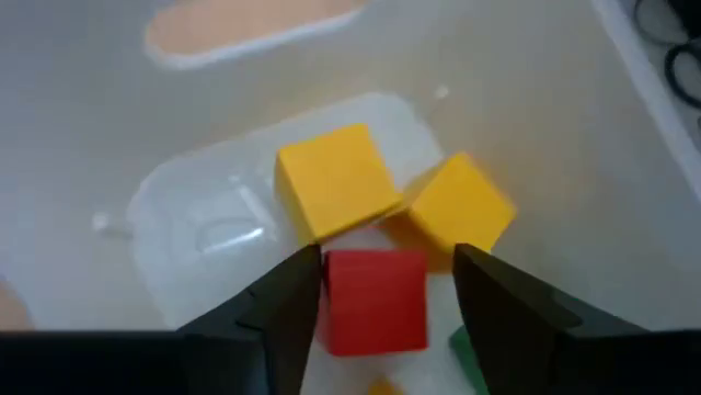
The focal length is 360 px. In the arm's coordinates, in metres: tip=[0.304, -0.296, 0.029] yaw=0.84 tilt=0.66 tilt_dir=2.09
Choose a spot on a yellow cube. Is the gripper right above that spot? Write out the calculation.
Yellow cube: at (334, 185)
Spot straight below the gripper: (387, 259)
Error right in the image ≈ -0.018 m
Error up in the image ≈ 0.020 m
Image right, in the arm's axes = (cos(yaw), sin(yaw)) = (cos(0.84), sin(0.84)) = (0.667, 0.745)
Image up, in the arm's axes = (-sin(yaw), cos(yaw)) = (-0.745, 0.667)
Move = error right · image right + error up · image up = -0.018 · (0.667, 0.745) + 0.020 · (-0.745, 0.667) = (-0.027, 0.000) m
Goal = tip + move = (0.304, -0.296) + (-0.027, 0.000) = (0.277, -0.296) m
Length of the move = √((-0.027)² + 0.000²) = 0.027 m
Lined up (within 0.02 m)? 0.027 ≥ 0.02, so no
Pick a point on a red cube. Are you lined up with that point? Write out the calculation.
Red cube: at (374, 297)
Spot straight below the gripper: (387, 259)
Error right in the image ≈ -0.006 m
Error up in the image ≈ -0.012 m
Image right, in the arm's axes = (cos(yaw), sin(yaw)) = (cos(0.84), sin(0.84)) = (0.667, 0.745)
Image up, in the arm's axes = (-sin(yaw), cos(yaw)) = (-0.745, 0.667)
Move = error right · image right + error up · image up = -0.006 · (0.667, 0.745) + (-0.012) · (-0.745, 0.667) = (0.005, -0.012) m
Goal = tip + move = (0.304, -0.296) + (0.005, -0.012) = (0.309, -0.308) m
Length of the move = √(0.005² + (-0.012)²) = 0.013 m
Lined up (within 0.02 m)? 0.013 < 0.02, so yes
